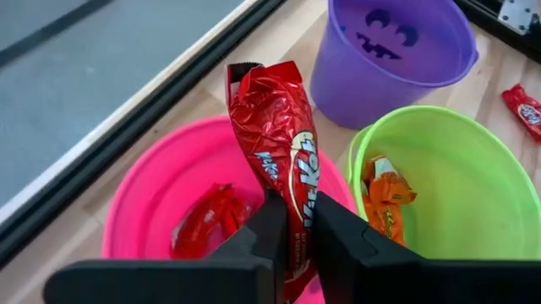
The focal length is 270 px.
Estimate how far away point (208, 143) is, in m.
0.196
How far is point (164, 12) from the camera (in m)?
1.419
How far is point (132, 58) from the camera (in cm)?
128.2
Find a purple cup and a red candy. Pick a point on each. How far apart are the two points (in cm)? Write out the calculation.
Purple cup: pixel (397, 47), depth ~ 33.7 cm
Red candy: pixel (267, 100), depth ~ 9.9 cm
Gap across the image ~ 19.3 cm
Depth gap = 33.7 - 9.9 = 23.8 cm
Straight-line distance = sqrt(gap across the image**2 + depth gap**2) = sqrt(19.3**2 + 23.8**2) = 30.6 cm
